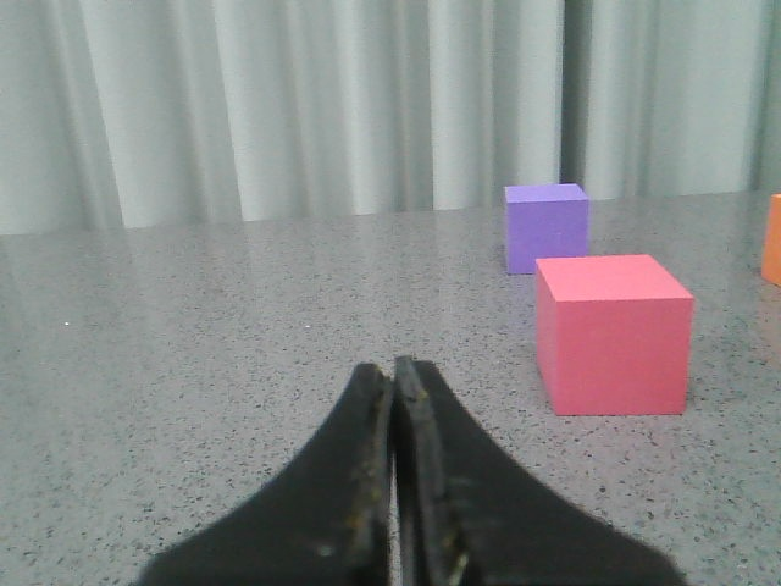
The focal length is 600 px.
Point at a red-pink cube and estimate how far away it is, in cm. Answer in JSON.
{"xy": [614, 314], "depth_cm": 27.2}
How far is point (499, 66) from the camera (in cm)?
67.8
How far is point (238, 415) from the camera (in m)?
0.312
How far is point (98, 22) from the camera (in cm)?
64.3
